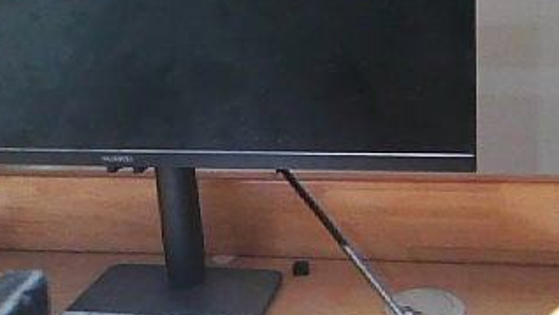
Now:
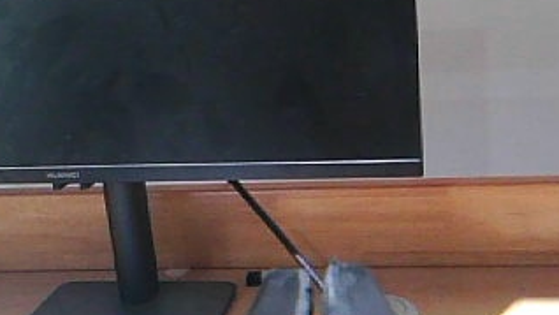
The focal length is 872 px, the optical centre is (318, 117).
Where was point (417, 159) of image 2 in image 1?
[470, 154]
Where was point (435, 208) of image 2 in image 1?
[485, 205]
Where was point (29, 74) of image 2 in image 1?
[87, 58]
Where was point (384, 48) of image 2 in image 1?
[441, 41]
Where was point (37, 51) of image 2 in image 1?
[96, 36]
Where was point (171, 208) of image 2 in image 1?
[220, 195]
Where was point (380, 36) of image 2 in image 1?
[438, 29]
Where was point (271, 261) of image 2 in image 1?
[318, 251]
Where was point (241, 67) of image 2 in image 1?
[297, 57]
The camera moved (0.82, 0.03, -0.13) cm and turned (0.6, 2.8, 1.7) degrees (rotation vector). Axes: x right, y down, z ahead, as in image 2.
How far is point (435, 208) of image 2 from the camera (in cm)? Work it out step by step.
Match in image 1: (485, 205)
Lens distortion: small
Without the rotation = (485, 205) rotated by (-0.6, -2.8, -1.7) degrees = (444, 209)
Disparity in x = 444 - 435 = 9 px, too small to triangulate
Depth ≈ 81.3 cm
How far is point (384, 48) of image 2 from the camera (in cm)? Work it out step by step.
Match in image 1: (441, 41)
Lens distortion: small
Without the rotation = (441, 41) rotated by (-0.6, -2.8, -1.7) degrees = (396, 48)
Disparity in x = 396 - 384 = 12 px
Pixels from centre = 396 - 318 = 78 px
Depth = (focal length * move right - pixels from centre * move ahead) / disparity = (872 * 0.82 - 78 * (-0.13)) / 12 = (715.04 - (-10.14)) / 12 = 725.18 / 12 = 60.4 cm
